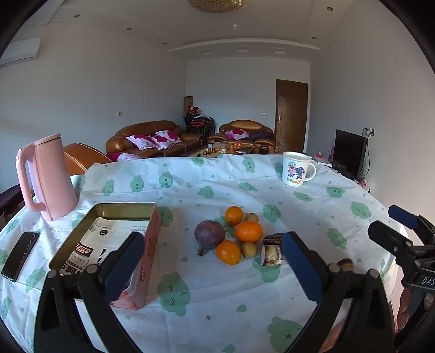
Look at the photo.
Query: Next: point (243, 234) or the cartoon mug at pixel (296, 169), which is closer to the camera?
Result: Point (243, 234).
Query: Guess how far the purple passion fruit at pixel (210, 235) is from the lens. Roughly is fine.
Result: 24 centimeters.
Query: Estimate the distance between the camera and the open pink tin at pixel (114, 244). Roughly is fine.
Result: 25 centimeters.
